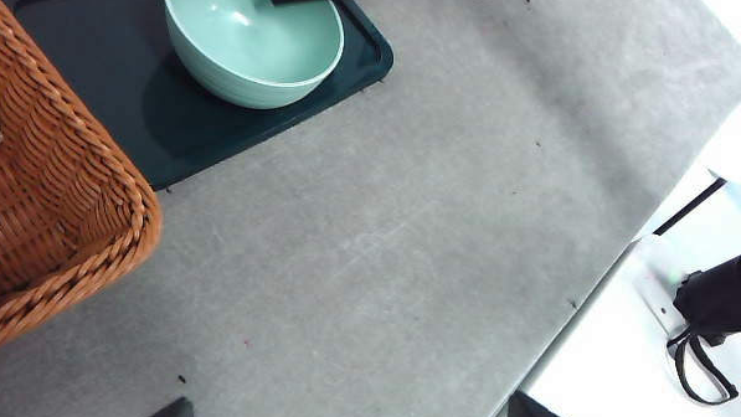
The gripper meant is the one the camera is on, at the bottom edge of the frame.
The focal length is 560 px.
[request] Is the separation between the brown wicker basket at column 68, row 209 and the tool tip below 0.2m?
[A] No
[B] Yes
[reply] [A] No
[request] offset fingertips→the green bowl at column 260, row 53, gripper frame, all three axes
[A] 0.071m left, 0.078m down, 0.352m forward
[B] 0.071m right, 0.078m down, 0.352m forward
[C] 0.071m right, 0.078m up, 0.352m forward
[D] 0.071m left, 0.078m up, 0.352m forward
[reply] [D] 0.071m left, 0.078m up, 0.352m forward
